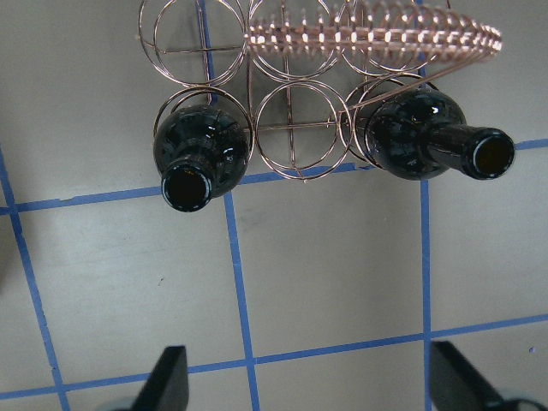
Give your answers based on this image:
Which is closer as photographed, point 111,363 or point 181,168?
point 181,168

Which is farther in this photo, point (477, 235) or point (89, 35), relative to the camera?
point (477, 235)

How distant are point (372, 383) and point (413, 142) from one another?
38.4cm

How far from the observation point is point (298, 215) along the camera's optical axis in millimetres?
478

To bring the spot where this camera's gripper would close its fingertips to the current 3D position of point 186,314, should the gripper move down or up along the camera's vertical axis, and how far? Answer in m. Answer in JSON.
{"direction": "down", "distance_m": 0.080}

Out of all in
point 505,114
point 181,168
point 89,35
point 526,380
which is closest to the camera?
point 181,168

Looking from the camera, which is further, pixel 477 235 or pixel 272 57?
pixel 477 235

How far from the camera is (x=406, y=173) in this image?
31.0 cm

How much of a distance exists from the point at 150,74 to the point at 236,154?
20.5cm

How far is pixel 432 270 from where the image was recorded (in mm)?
508

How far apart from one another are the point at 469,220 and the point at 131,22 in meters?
0.46

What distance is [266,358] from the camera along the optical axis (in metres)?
0.52

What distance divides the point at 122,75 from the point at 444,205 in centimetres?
40.6

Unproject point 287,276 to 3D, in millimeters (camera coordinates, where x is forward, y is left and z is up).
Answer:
(494, -10, -91)

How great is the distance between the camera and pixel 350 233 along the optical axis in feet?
1.60

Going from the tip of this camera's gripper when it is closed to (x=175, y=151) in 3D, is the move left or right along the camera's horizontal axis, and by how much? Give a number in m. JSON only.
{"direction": "left", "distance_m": 0.083}

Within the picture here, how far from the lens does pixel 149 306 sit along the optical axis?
0.49 m

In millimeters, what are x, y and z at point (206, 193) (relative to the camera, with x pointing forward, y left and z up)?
(208, 38, 5)

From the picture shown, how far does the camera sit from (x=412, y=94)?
29.8 centimetres

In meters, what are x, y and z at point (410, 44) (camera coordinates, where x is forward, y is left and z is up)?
(0.136, -0.045, 0.055)

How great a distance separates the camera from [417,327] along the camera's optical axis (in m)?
0.53

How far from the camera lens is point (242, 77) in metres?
0.44

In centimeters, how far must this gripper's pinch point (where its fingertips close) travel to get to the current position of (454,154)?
14.9

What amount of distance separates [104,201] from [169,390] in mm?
380

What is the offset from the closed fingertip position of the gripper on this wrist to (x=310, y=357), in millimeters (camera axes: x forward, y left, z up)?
(363, -30, -144)

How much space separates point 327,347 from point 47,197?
388mm

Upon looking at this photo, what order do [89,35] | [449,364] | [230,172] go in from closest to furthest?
[449,364] < [230,172] < [89,35]
